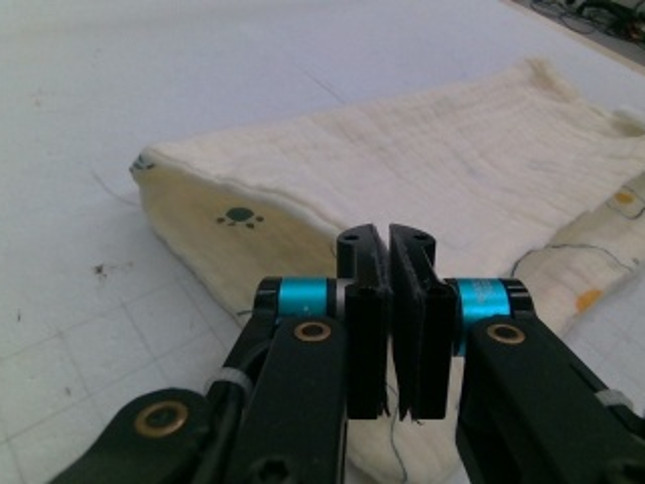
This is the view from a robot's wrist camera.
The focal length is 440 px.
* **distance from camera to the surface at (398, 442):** 12.2 centimetres
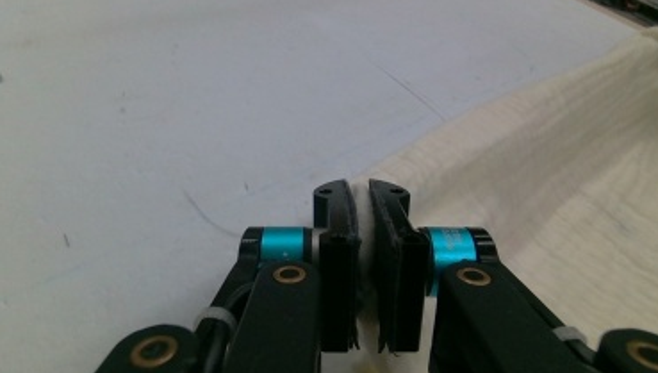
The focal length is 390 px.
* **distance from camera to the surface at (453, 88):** 24.8 centimetres
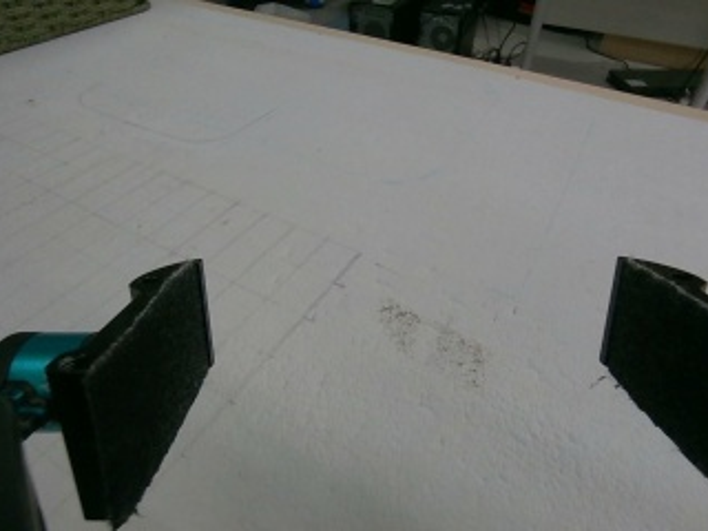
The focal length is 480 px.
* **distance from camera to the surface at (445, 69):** 41.2 centimetres
